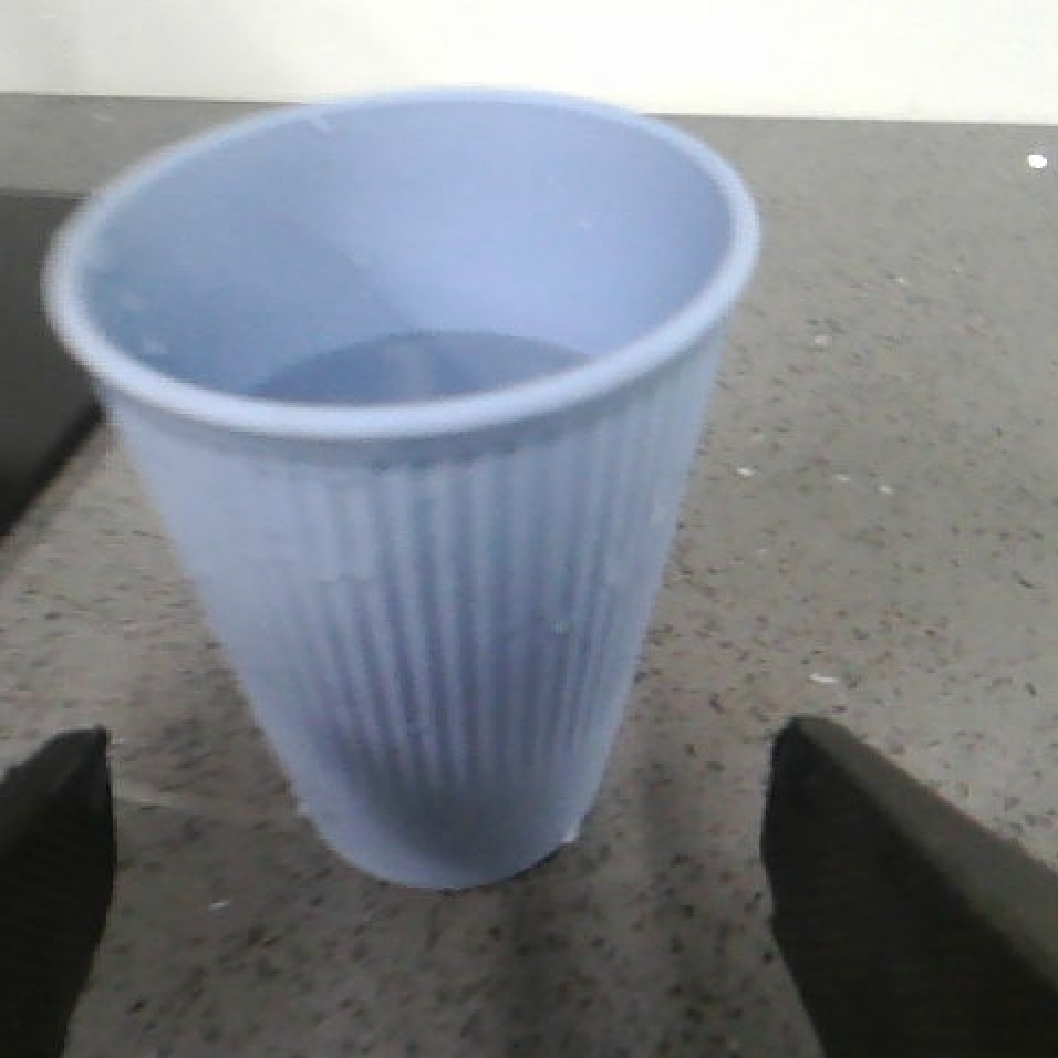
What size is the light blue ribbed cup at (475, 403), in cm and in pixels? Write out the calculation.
Real size ≈ 9.7 cm
Edge pixels: (323, 107), (625, 695)
Apparent size = sqrt((625 - 323)^2 + (695 - 107)^2) = 661 px
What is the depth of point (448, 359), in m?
0.17
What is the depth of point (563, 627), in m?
0.13
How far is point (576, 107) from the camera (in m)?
0.15
